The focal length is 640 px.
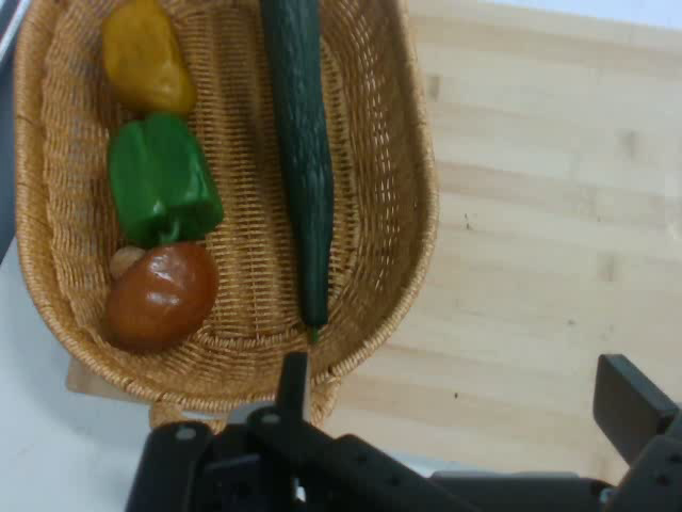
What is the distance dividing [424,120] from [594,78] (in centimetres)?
17.8

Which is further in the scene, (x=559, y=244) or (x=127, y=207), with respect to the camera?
(x=559, y=244)

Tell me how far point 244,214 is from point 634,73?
1.060ft

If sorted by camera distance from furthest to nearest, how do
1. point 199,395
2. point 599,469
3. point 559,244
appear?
point 559,244 → point 599,469 → point 199,395

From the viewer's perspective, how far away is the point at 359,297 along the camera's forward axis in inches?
17.82

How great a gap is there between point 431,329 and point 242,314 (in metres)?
0.134

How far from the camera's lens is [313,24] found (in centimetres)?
43.5

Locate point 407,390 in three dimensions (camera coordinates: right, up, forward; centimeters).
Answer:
(4.6, -9.4, 44.7)

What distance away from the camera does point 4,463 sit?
430mm

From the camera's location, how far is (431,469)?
435mm

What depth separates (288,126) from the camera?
0.436m

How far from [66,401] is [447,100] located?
0.352 metres

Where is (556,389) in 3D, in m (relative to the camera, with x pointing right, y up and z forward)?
(0.148, -0.093, 0.448)

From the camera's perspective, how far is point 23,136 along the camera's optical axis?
0.413 meters

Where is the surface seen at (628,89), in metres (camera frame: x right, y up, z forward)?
(0.223, 0.129, 0.506)

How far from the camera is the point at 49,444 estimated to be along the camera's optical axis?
434 mm

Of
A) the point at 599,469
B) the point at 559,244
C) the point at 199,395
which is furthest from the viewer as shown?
the point at 559,244

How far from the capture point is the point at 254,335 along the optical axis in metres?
0.452

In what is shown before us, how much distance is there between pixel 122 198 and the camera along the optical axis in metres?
0.415

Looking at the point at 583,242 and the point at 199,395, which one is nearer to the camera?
the point at 199,395

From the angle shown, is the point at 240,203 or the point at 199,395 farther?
the point at 240,203

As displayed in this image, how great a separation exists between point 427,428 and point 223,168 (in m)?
0.239

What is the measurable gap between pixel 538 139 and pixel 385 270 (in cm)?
16.3
